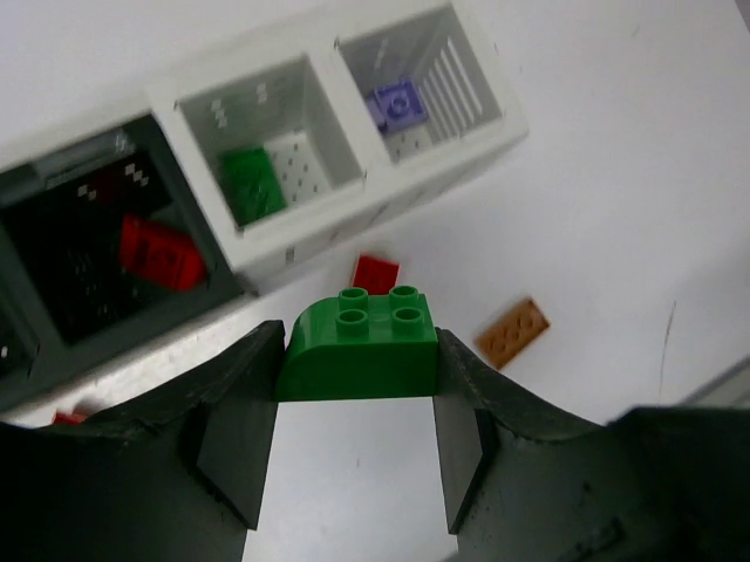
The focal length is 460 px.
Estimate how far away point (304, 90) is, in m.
0.287
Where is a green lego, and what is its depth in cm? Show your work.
Position in the image: (358, 345)
Edge pixels: (290, 345), (436, 340)
Size in pixels = √((436 - 290)² + (345 - 340)²) = 146 px
Physical size ≈ 4.2 cm
Distance from the camera = focal length × physical size / size in pixels = 460 × 4.2 / 146 = 13.2 cm
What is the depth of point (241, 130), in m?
0.302
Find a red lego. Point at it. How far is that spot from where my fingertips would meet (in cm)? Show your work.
Where the fingertips would meet: at (356, 336), depth ≈ 14.9 cm
Red lego: at (376, 275), depth ≈ 35.0 cm
Forward = object depth - fingertip depth = 35.0 - 14.9 = 20.1 cm
Right of the fingertips ≈ 0.7 cm
Down from the fingertips ≈ -2.4 cm
Straight-line distance = √(forward² + right² + down²) = √(20.1² + 0.7² + (-2.4)²) = 20.3 cm
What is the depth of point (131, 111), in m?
0.351
